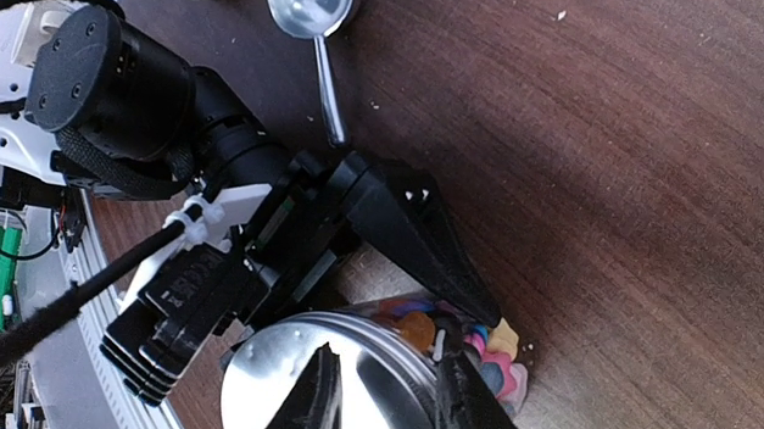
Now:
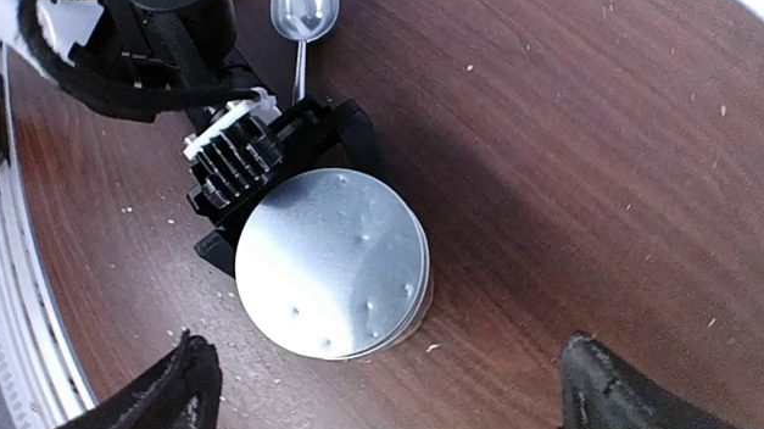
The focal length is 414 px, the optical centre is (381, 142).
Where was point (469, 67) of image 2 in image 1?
[561, 15]
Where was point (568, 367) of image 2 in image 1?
on the gripper
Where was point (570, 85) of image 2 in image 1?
[716, 16]
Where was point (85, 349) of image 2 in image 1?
[187, 417]
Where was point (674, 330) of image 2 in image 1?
out of view
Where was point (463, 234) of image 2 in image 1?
[585, 289]
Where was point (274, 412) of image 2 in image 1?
out of view
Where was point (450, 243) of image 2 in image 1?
[567, 303]
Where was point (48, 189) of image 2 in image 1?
[123, 254]
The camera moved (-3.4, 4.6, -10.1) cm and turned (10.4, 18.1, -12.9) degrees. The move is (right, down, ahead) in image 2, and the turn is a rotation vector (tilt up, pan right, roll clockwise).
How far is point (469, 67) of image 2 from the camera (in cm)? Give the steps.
Match in image 1: (561, 15)
Lens distortion: too large to triangulate
Estimated depth: about 31.7 cm
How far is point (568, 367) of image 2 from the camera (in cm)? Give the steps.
Match in image 1: it moves with the camera, so can't triangulate
Estimated depth: about 8.7 cm
